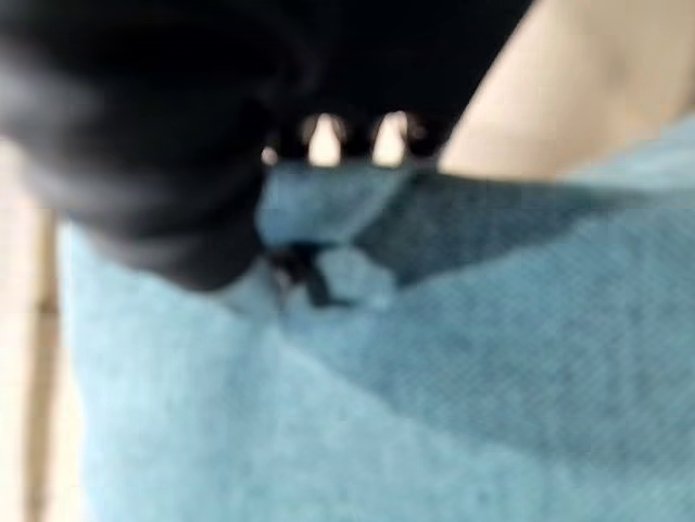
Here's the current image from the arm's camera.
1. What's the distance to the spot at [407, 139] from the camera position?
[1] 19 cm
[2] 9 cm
2
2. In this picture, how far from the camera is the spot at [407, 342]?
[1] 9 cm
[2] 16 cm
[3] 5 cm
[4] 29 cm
1
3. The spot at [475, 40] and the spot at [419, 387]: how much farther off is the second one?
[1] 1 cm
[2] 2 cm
2
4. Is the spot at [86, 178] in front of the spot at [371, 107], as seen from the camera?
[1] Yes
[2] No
1
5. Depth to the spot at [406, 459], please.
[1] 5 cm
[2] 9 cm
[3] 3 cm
2
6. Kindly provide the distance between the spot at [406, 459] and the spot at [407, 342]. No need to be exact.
3 cm
